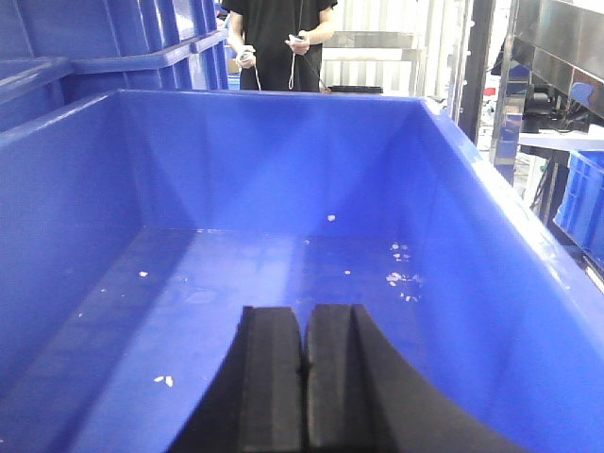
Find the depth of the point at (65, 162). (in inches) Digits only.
15.9
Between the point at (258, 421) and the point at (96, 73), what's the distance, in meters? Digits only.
0.533
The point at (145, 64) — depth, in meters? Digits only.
0.515
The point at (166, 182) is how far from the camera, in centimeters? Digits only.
53.9
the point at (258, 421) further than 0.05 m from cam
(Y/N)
Y
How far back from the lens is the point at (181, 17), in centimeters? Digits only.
61.6
